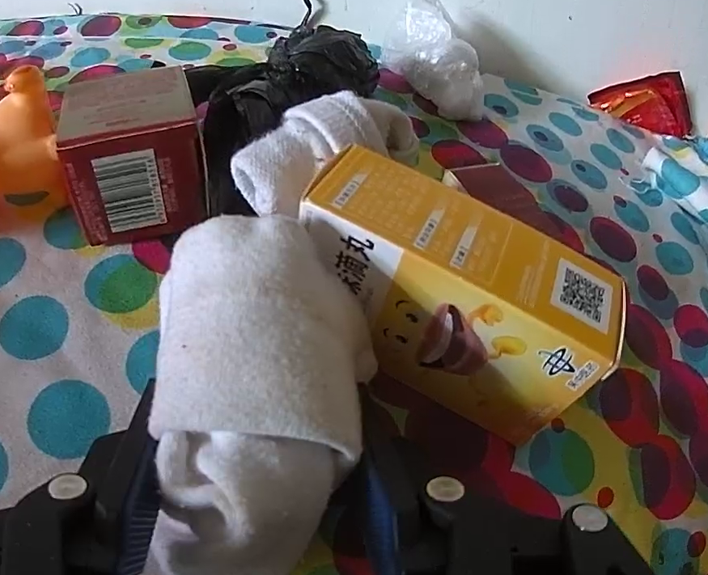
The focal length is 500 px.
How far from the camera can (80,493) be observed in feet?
0.226

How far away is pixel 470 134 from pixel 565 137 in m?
0.072

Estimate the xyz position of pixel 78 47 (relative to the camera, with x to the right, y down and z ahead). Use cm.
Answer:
(-16.2, -14.8, 24.2)

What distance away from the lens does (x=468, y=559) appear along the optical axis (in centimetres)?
6.5

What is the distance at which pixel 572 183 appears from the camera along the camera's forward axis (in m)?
0.240

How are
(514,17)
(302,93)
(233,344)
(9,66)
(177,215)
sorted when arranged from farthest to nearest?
(514,17), (9,66), (302,93), (177,215), (233,344)

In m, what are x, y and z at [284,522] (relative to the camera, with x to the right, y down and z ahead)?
(-0.011, 0.041, 0.080)

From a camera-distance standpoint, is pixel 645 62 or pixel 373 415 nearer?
pixel 373 415

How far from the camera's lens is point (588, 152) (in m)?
0.266

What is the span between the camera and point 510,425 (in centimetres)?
13.6

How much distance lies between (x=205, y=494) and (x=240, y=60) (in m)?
0.245

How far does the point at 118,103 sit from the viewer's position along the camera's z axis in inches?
5.38

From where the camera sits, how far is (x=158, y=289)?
15.1cm

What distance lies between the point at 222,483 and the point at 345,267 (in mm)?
63

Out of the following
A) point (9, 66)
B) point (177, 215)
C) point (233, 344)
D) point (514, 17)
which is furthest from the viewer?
point (514, 17)

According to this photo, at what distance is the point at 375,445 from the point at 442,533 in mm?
24

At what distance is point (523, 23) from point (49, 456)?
33.6cm

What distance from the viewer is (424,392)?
0.145 m

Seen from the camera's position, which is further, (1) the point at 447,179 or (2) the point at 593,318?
(1) the point at 447,179

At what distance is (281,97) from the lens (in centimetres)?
16.5

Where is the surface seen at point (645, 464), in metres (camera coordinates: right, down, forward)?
(0.105, 0.061, 0.145)

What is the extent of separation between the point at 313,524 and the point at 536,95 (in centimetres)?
29.8

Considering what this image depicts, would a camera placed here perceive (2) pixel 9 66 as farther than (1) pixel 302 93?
Yes
